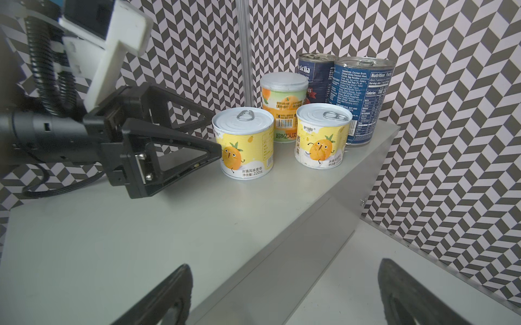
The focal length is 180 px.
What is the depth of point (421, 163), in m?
0.485
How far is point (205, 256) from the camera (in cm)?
16.0
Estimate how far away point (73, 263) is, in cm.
15.1
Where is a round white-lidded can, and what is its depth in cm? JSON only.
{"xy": [243, 125], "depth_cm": 21.5}
